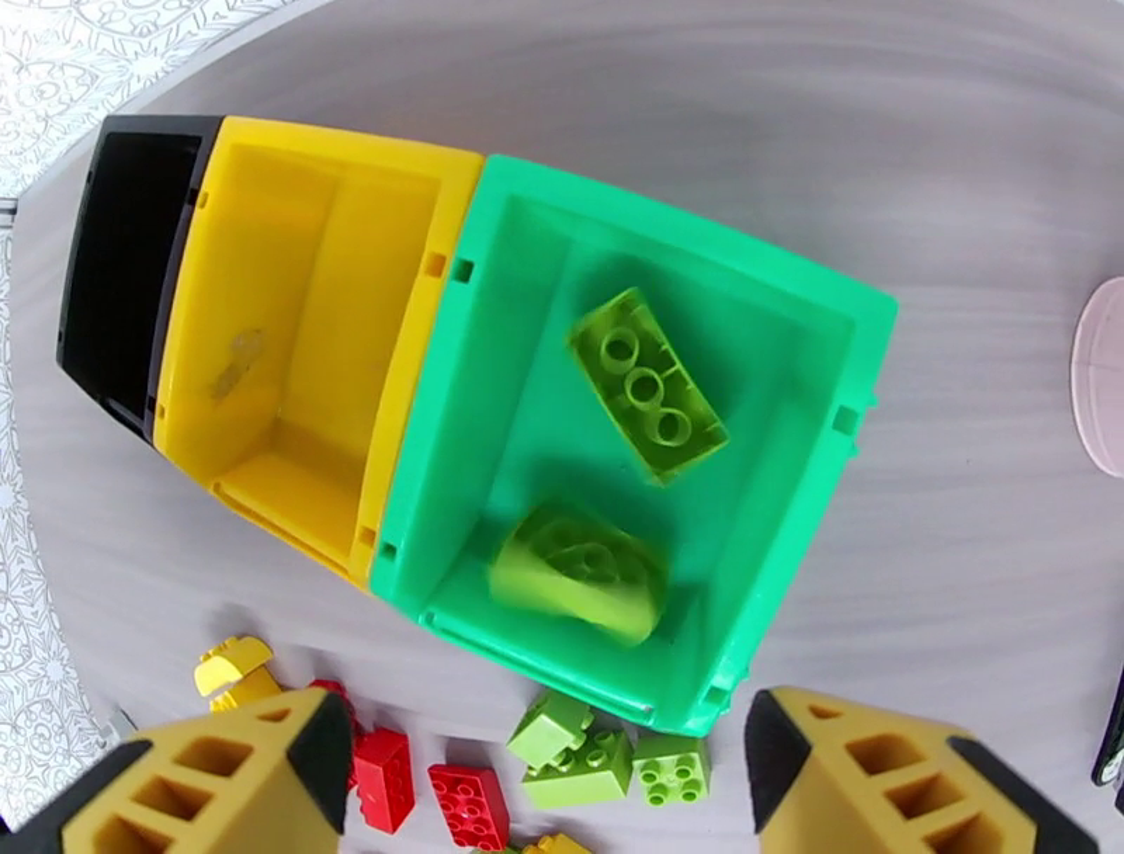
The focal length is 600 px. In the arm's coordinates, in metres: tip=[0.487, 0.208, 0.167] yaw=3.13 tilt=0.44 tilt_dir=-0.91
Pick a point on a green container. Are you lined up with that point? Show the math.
Green container: pixel (781, 342)
Going straight down, the gripper lands at: (669, 508)
Offset right in the picture ~ 0.042 m
Offset up in the picture ~ 0.065 m
Picture right, in the arm's axes = (cos(yaw), sin(yaw)) = (cos(3.13), sin(3.13)) = (-1.000, 0.012)
Picture up, in the arm's axes = (-sin(yaw), cos(yaw)) = (-0.012, -1.000)
Move = offset right * picture right + offset up * picture up = 0.042 * (-1.000, 0.012) + 0.065 * (-0.012, -1.000) = (-0.043, -0.064) m
Goal = tip + move = (0.487, 0.208) + (-0.043, -0.064) = (0.444, 0.144) m
Distance to move = sqrt((-0.043)**2 + (-0.064)**2) = 0.077 m
Lined up (within 0.02 m)? 0.077 >= 0.02, so no
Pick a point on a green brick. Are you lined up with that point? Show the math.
Green brick: pixel (595, 776)
Going straight down, the gripper lands at: (669, 508)
Offset right in the picture ~ -0.022 m
Offset up in the picture ~ -0.121 m
Picture right, in the arm's axes = (cos(yaw), sin(yaw)) = (cos(3.13), sin(3.13)) = (-1.000, 0.012)
Picture up, in the arm's axes = (-sin(yaw), cos(yaw)) = (-0.012, -1.000)
Move = offset right * picture right + offset up * picture up = -0.022 * (-1.000, 0.012) + (-0.121) * (-0.012, -1.000) = (0.023, 0.121) m
Goal = tip + move = (0.487, 0.208) + (0.023, 0.121) = (0.510, 0.329) m
Distance to move = sqrt(0.023**2 + 0.121**2) = 0.123 m
Lined up (within 0.02 m)? 0.123 >= 0.02, so no
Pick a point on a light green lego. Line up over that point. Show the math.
Light green lego: pixel (673, 763)
Going straight down, the gripper lands at: (669, 508)
Offset right in the picture ~ 0.011 m
Offset up in the picture ~ -0.118 m
Picture right, in the arm's axes = (cos(yaw), sin(yaw)) = (cos(3.13), sin(3.13)) = (-1.000, 0.012)
Picture up, in the arm's axes = (-sin(yaw), cos(yaw)) = (-0.012, -1.000)
Move = offset right * picture right + offset up * picture up = 0.011 * (-1.000, 0.012) + (-0.118) * (-0.012, -1.000) = (-0.010, 0.118) m
Goal = tip + move = (0.487, 0.208) + (-0.010, 0.118) = (0.477, 0.326) m
Distance to move = sqrt((-0.010)**2 + 0.118**2) = 0.118 m
Lined up to begin with (within 0.02 m)? 0.118 >= 0.02, so no
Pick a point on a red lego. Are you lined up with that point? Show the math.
Red lego: pixel (469, 798)
Going straight down, the gripper lands at: (669, 508)
Offset right in the picture ~ -0.093 m
Offset up in the picture ~ -0.169 m
Picture right, in the arm's axes = (cos(yaw), sin(yaw)) = (cos(3.13), sin(3.13)) = (-1.000, 0.012)
Picture up, in the arm's axes = (-sin(yaw), cos(yaw)) = (-0.012, -1.000)
Move = offset right * picture right + offset up * picture up = -0.093 * (-1.000, 0.012) + (-0.169) * (-0.012, -1.000) = (0.095, 0.168) m
Goal = tip + move = (0.487, 0.208) + (0.095, 0.168) = (0.582, 0.376) m
Distance to move = sqrt(0.095**2 + 0.168**2) = 0.193 m
Lined up (within 0.02 m)? 0.193 >= 0.02, so no
